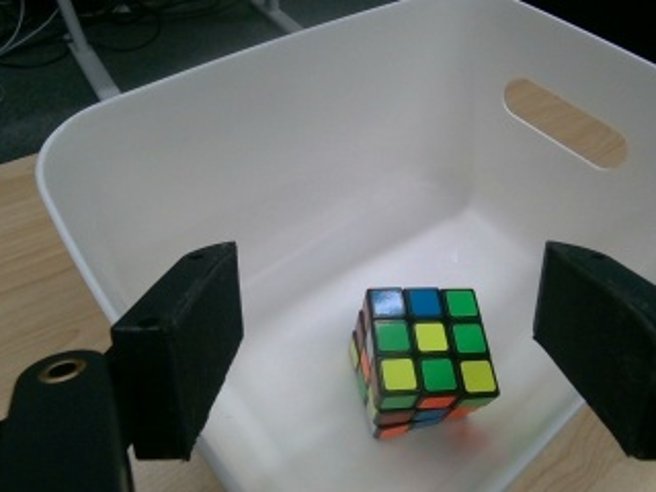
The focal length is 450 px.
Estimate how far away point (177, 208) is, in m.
0.218
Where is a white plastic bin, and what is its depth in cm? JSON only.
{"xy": [337, 148], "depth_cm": 27.9}
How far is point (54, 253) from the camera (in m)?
0.299
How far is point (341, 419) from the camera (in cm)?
24.6
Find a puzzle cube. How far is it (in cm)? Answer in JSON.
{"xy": [421, 361], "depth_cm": 20.6}
